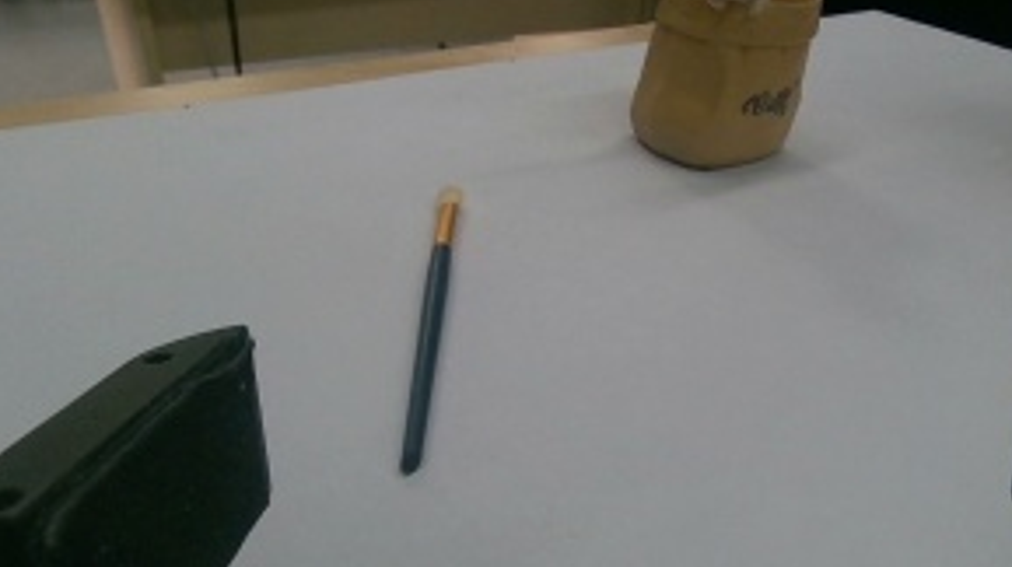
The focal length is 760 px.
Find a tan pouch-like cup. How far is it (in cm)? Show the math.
Position in the image: (716, 96)
Opposite edges: (702, 165), (738, 4)
Span in the image = sqrt((738 - 702)^2 + (165 - 4)^2) = 165 px
Physical span: about 7.1 cm
Distance = focal length * physical span / span in the image = 760 * 7.1 / 165 = 32.7 cm
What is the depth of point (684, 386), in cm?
23.8
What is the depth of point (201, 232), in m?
0.29
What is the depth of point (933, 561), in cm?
19.1
